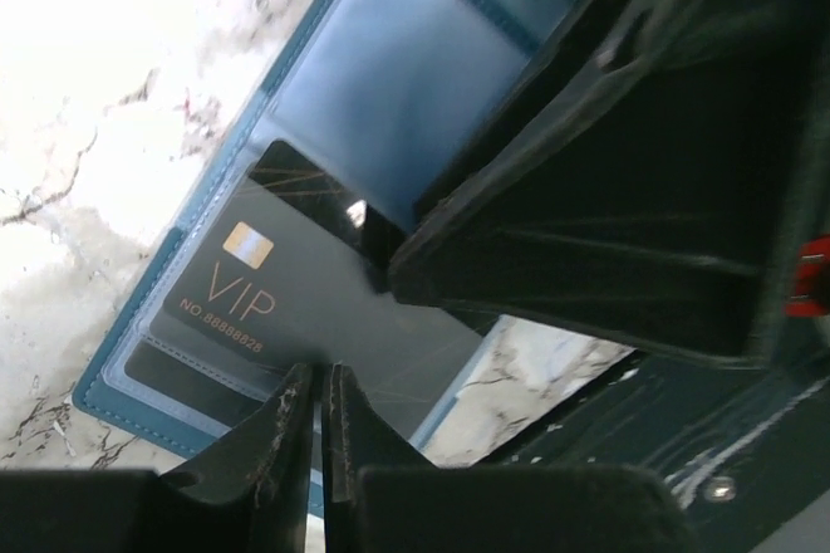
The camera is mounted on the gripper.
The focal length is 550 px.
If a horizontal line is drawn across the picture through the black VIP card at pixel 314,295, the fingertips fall below it.
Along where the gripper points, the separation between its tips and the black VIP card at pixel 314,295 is 2.4 centimeters.
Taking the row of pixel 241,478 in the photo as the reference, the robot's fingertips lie above it.
